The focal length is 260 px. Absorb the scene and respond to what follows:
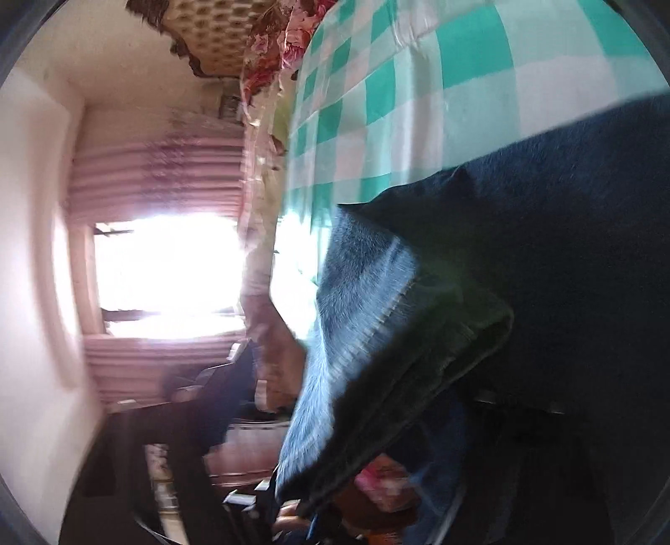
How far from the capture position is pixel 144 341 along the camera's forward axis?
2.041 meters

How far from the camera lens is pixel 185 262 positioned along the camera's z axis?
7.182 feet

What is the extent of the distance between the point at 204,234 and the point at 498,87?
2.536 meters

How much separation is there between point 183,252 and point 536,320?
8.543 feet

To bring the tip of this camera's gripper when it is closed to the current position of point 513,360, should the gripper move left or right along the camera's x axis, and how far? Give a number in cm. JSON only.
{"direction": "right", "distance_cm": 7.7}

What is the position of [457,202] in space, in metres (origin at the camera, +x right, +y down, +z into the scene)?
(0.062, -0.039, 0.119)

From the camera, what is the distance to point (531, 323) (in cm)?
8.4

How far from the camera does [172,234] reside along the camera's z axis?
2.064 metres

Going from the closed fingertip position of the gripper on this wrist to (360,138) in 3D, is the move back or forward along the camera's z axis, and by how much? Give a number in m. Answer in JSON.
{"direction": "forward", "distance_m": 0.103}

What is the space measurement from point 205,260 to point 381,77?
2479mm

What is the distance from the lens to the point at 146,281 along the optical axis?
2048 millimetres

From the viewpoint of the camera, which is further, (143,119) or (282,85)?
(143,119)

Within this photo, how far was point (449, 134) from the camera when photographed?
0.423ft

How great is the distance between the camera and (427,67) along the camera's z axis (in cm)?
13.1

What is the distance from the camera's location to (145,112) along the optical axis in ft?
5.182

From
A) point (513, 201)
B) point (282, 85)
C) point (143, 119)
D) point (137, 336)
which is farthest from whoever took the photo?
point (137, 336)

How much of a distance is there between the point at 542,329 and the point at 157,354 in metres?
2.908

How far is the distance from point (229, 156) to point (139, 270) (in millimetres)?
1426

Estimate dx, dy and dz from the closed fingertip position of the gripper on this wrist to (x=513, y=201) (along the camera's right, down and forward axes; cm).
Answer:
(7.5, -7.0, -4.0)

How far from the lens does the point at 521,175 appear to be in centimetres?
8.2

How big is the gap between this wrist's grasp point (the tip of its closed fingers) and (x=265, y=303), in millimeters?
616

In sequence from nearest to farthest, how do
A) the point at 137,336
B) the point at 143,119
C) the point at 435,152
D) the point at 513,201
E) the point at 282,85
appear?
the point at 513,201 < the point at 435,152 < the point at 282,85 < the point at 143,119 < the point at 137,336

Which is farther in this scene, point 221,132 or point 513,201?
point 221,132

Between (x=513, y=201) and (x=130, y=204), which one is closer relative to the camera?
(x=513, y=201)

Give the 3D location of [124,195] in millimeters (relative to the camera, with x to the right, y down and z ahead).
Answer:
(-1971, -767, 1692)

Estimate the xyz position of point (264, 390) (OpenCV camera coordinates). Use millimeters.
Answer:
(-235, 366, 764)

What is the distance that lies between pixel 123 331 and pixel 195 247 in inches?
49.17
